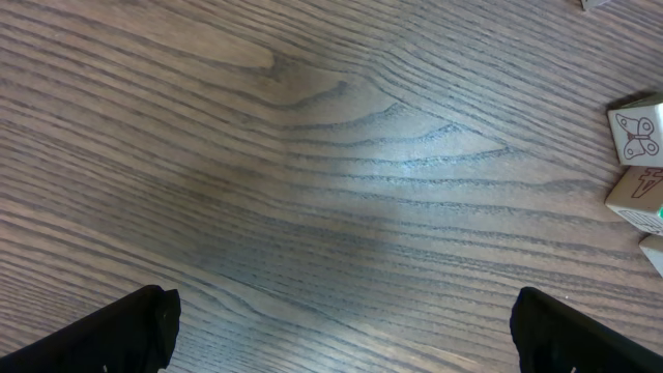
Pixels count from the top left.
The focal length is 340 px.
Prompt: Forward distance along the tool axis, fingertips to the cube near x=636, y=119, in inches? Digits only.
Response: 3.5

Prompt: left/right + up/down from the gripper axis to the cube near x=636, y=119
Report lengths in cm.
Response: 14.9 right; 3.1 up

